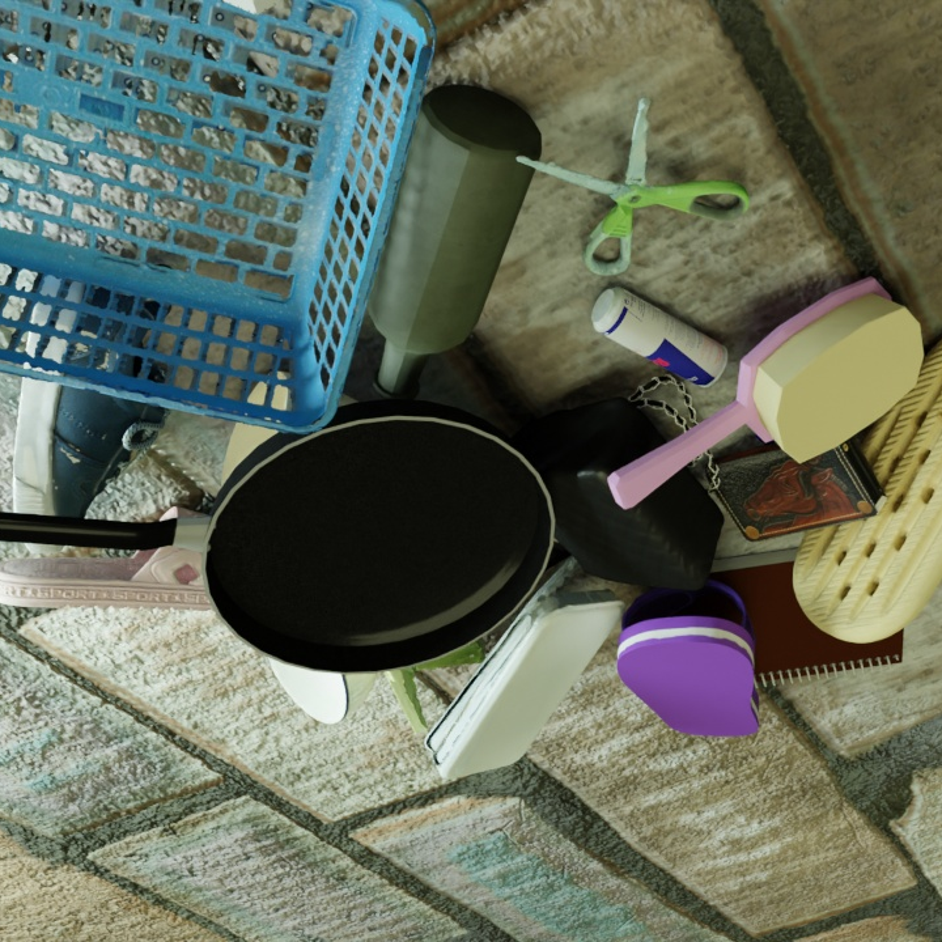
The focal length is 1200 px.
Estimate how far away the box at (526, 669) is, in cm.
95.7
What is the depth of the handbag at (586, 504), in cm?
87.4
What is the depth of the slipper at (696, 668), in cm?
99.0
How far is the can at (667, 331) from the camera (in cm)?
79.7
